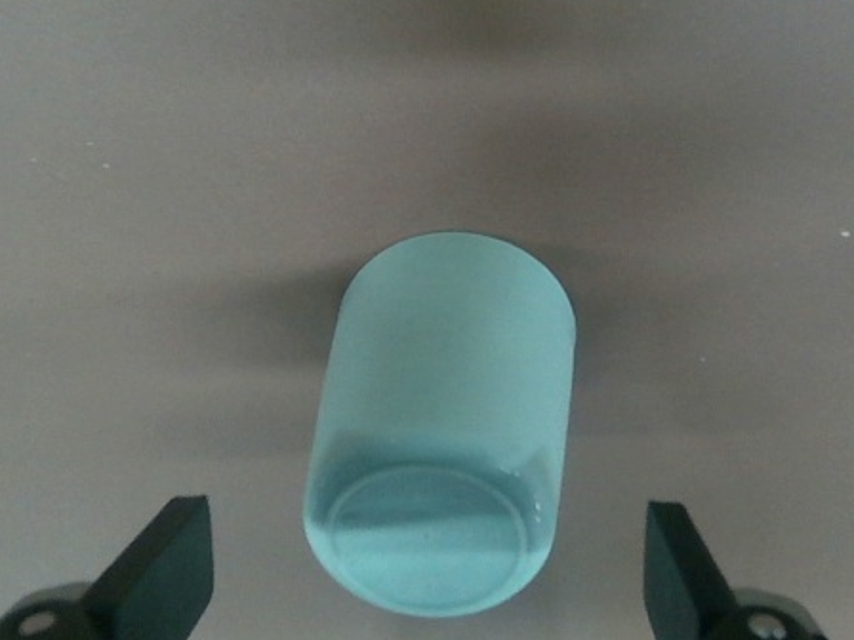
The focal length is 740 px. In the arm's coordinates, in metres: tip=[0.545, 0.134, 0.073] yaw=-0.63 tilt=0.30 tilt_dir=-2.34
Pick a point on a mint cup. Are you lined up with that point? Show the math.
Mint cup: at (443, 429)
Spot straight below the gripper: (436, 518)
Error right in the picture ≈ 0.003 m
Error up in the picture ≈ 0.025 m
Picture right, in the arm's axes = (cos(yaw), sin(yaw)) = (cos(-0.63), sin(-0.63)) = (0.808, -0.589)
Picture up, in the arm's axes = (-sin(yaw), cos(yaw)) = (0.589, 0.808)
Move = error right × picture right + error up × picture up = 0.003 × (0.808, -0.589) + 0.025 × (0.589, 0.808) = (0.017, 0.018) m
New position = tip + move = (0.545, 0.134) + (0.017, 0.018) = (0.562, 0.152) m
Length of the move = √(0.017² + 0.018²) = 0.025 m
Lined up (within 0.02 m)? 0.025 ≥ 0.02, so no
